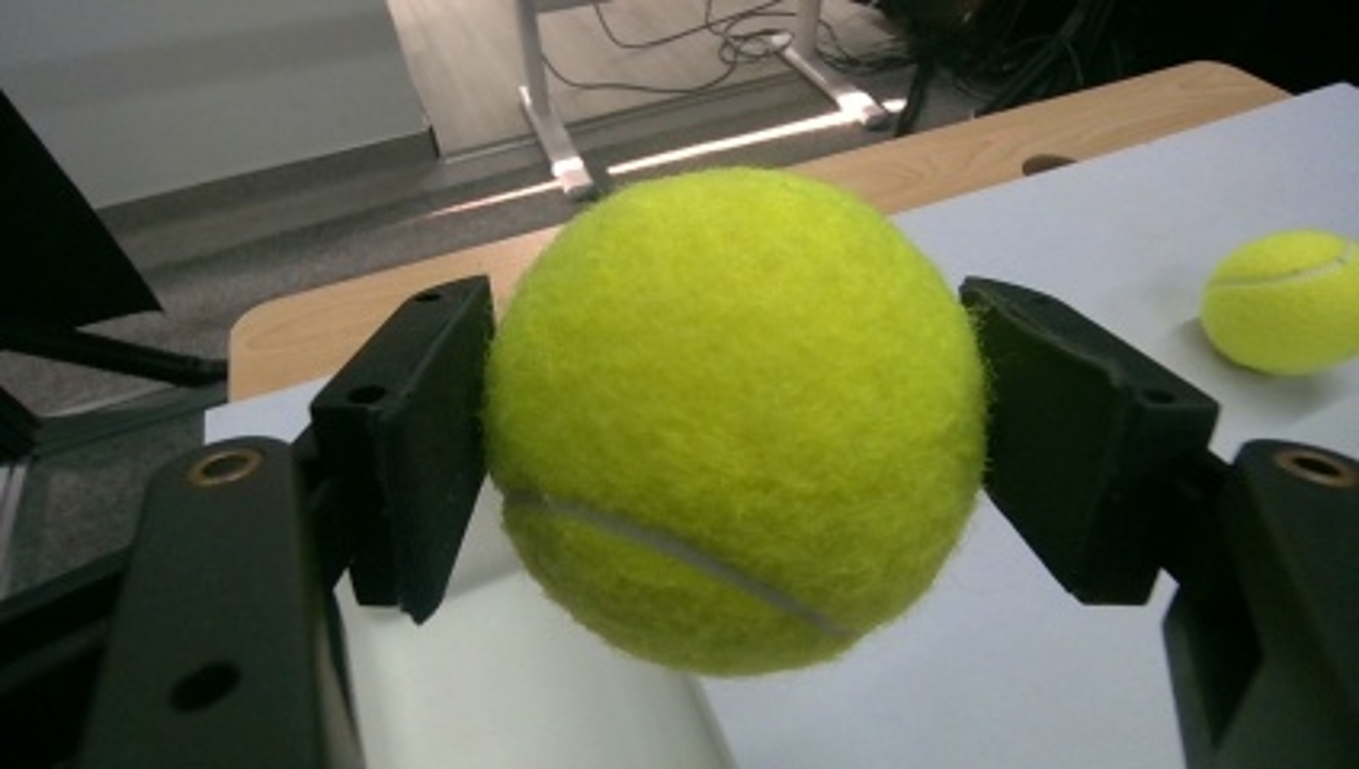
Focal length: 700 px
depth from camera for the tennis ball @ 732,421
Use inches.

3.1

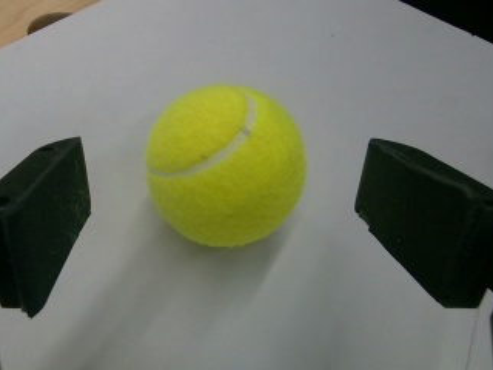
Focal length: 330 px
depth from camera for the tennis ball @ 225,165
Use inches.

4.4

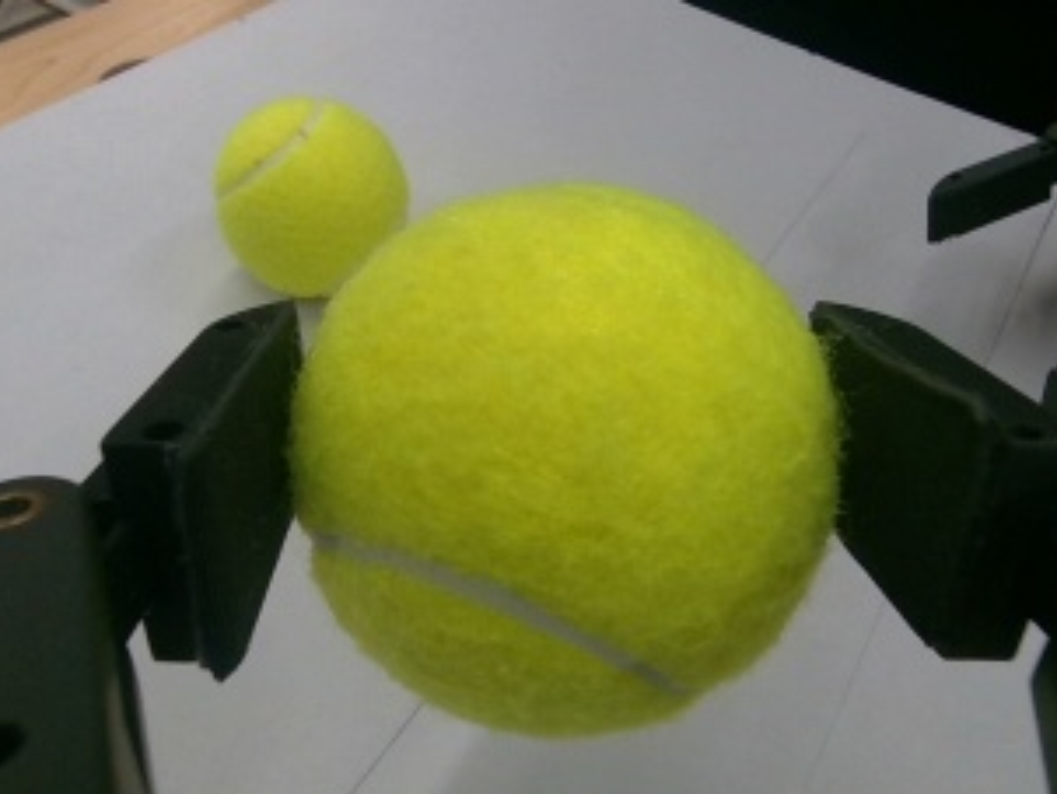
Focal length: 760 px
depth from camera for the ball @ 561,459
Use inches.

3.1

